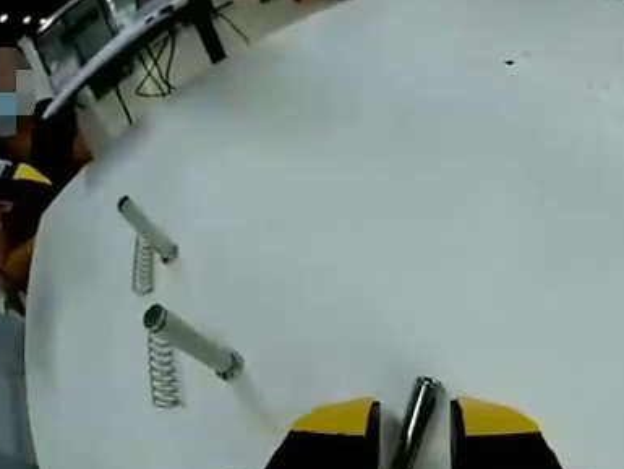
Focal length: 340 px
depth of the spot at x=576, y=440
Measure in centimeters. Leave out the unit. 8.3
Please tell me the depth of the spot at x=427, y=195 as seen from the camera. Measure in centimeters. Leave out the unit. 18.9
Tell me the distance from the viewpoint to the spot at x=279, y=206. Measure in centimeters. Leave out the unit. 22.8
Looking at this photo, is the spot at x=498, y=137 or the spot at x=540, y=172 farther from where the picture was taken? spot at x=498, y=137
What depth does the camera see the spot at x=584, y=159 at (centimeters)? Leave out the unit. 16.4
what is distance of the spot at x=349, y=299 to the camera
Measure in centimeters. Leave out the unit. 16.4
How far is it from the spot at x=576, y=440 over to the spot at x=427, y=195 (centimeters)? Leave out the unit. 15.0
